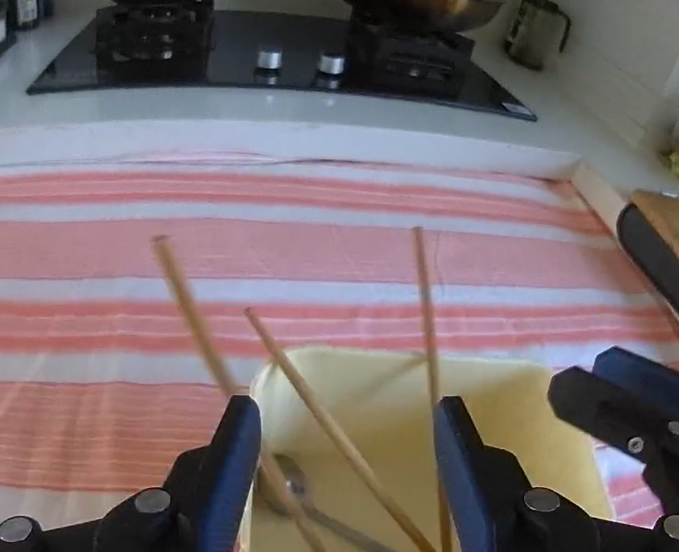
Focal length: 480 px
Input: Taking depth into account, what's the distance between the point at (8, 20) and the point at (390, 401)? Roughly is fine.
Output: 94 centimetres
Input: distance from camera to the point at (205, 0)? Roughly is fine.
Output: 69 centimetres
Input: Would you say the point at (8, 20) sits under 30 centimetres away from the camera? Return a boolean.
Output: False
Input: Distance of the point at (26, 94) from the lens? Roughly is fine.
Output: 50 centimetres
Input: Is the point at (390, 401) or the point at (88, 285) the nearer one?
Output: The point at (390, 401)
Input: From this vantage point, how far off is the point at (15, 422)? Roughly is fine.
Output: 27 centimetres
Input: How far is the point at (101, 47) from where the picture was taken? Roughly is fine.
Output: 60 centimetres
